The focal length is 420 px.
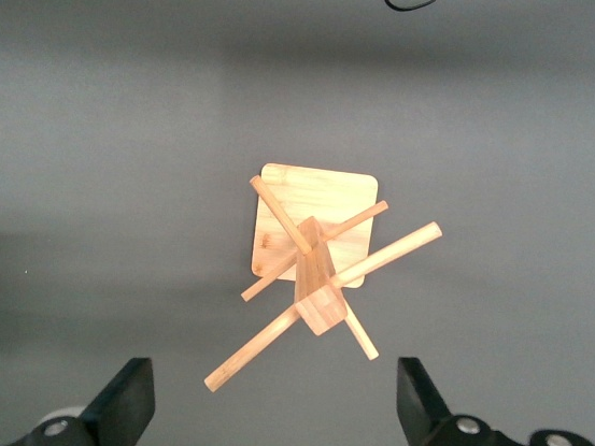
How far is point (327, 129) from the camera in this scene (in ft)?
1.918

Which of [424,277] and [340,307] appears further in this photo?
[424,277]

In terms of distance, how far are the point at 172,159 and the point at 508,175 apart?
1.567 ft

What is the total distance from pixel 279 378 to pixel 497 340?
33.3 centimetres

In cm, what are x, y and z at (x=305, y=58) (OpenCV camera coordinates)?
(1.0, -22.7, 57.3)

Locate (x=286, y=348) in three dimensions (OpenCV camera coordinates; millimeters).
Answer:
(-16, 189, 623)

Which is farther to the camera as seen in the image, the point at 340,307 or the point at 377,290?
the point at 377,290

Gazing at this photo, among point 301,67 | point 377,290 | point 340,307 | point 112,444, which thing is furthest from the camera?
point 377,290

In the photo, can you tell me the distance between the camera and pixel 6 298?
615mm

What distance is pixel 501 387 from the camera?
2.063ft

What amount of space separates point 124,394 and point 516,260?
60.8cm

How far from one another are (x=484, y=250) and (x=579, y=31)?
0.325 m

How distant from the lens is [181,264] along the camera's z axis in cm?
60.8

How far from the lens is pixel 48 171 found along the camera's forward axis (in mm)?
592

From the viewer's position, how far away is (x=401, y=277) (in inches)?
24.01

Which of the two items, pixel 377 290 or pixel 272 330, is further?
pixel 377 290

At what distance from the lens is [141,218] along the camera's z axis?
60.0cm

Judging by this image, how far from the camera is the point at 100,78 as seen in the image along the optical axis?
1.892 ft

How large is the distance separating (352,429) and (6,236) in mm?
593

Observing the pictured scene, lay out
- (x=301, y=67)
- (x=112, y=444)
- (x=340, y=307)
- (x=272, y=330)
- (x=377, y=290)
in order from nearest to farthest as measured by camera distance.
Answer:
(x=112, y=444) → (x=340, y=307) → (x=272, y=330) → (x=301, y=67) → (x=377, y=290)

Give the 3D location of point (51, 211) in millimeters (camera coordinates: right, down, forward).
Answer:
(-359, -17, 599)

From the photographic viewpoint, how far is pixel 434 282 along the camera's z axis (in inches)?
24.02

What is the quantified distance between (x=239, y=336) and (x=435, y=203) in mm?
347
